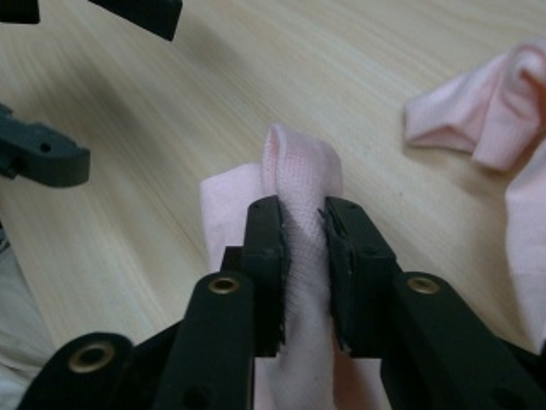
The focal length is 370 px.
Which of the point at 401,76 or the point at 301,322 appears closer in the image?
the point at 301,322

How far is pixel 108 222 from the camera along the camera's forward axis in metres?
0.190

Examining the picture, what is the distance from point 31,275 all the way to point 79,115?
0.099 metres

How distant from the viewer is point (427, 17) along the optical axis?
197 millimetres

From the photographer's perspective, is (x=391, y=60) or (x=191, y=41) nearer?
(x=391, y=60)

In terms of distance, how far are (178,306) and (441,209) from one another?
0.399ft

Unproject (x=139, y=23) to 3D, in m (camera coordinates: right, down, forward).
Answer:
(-0.063, -0.085, 0.172)

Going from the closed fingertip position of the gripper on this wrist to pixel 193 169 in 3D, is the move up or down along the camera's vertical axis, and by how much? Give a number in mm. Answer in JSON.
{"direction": "up", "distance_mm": 25}

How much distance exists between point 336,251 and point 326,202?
0.021m

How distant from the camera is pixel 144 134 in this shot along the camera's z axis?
0.208 metres

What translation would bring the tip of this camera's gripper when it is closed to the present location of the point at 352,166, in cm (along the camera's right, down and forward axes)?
(2.9, -2.4, 6.1)

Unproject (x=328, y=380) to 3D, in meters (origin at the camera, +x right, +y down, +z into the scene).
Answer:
(0.013, 0.041, 0.087)

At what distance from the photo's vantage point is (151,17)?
0.169m

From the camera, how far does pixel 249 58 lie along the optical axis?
212 millimetres

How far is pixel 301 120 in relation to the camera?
7.42 inches

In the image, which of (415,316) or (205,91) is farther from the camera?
(205,91)

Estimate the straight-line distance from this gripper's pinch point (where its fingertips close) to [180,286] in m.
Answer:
0.081

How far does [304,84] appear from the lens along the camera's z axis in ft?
0.646

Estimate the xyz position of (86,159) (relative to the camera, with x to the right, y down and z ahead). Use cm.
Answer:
(-6.3, -1.5, 12.3)

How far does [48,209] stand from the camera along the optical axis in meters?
0.202

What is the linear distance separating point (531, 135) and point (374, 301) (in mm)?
111

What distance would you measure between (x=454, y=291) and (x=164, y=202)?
149 millimetres

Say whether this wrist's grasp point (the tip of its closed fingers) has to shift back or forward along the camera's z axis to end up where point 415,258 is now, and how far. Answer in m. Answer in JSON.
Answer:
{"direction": "forward", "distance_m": 0.039}

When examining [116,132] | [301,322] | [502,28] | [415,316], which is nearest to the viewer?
[415,316]

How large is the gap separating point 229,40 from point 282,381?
19.7 centimetres

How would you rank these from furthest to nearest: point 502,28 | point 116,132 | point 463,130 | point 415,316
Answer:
1. point 116,132
2. point 502,28
3. point 463,130
4. point 415,316

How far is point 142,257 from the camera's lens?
179 millimetres
